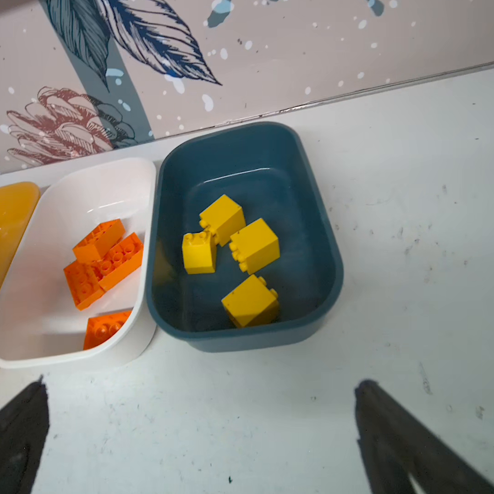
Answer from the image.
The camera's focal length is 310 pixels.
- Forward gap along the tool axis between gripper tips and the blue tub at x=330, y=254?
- roughly 5.8 inches
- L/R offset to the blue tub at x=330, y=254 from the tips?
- right: 4.2 inches
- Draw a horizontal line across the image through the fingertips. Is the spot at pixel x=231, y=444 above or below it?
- below
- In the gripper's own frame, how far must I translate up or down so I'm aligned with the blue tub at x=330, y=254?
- down: 1.9 inches
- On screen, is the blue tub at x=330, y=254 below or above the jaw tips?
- above
